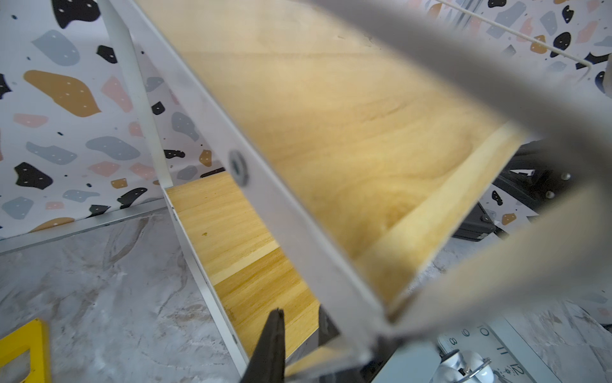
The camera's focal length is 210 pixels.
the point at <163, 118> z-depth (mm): 333
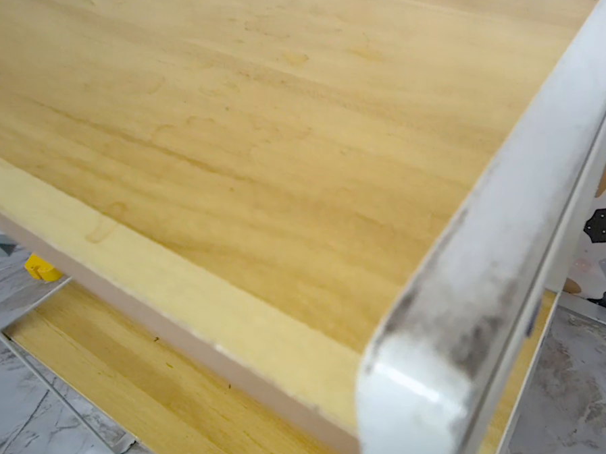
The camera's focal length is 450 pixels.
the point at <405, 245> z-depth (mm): 88
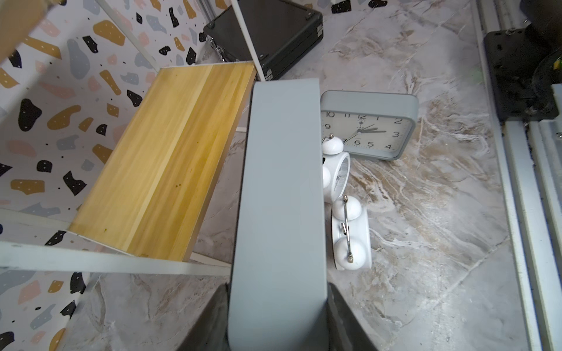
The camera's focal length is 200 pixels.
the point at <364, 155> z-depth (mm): 369
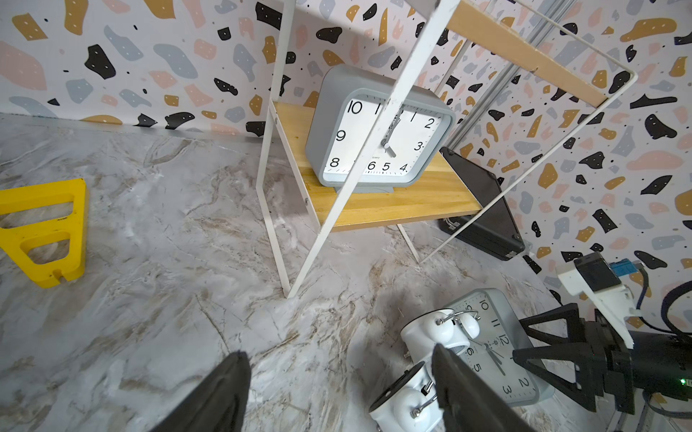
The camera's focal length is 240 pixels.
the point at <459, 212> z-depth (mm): 350
